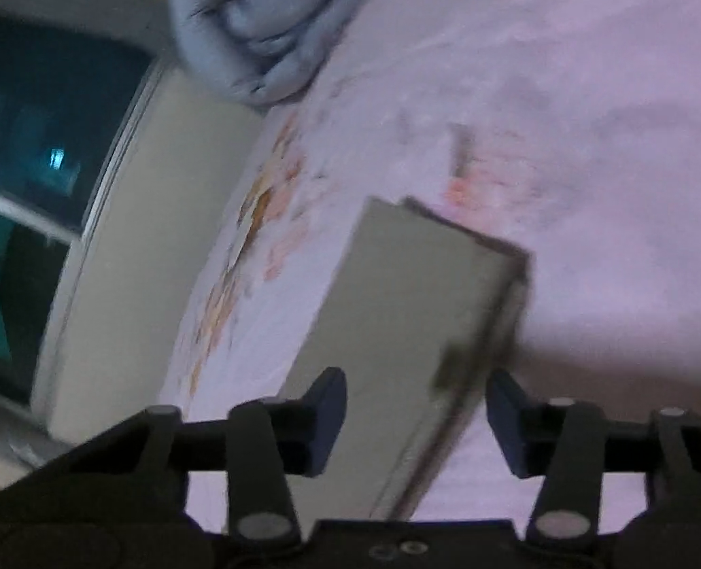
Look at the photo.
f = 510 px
Find the distance between pixel column 197, row 305 and the camera.
108.1 centimeters

Find the distance between pixel column 313, row 15 and the camera.
79.2 centimeters

Find the distance between pixel column 434, row 170 and the camera.
28.9 centimeters

Find the distance between pixel column 200, row 185 and the camera.
176.4 centimeters

Find the distance between pixel column 517, row 104 and the camera.
23.8 centimeters

Find the distance between pixel column 618, row 9 and the camera.
18.8 centimeters

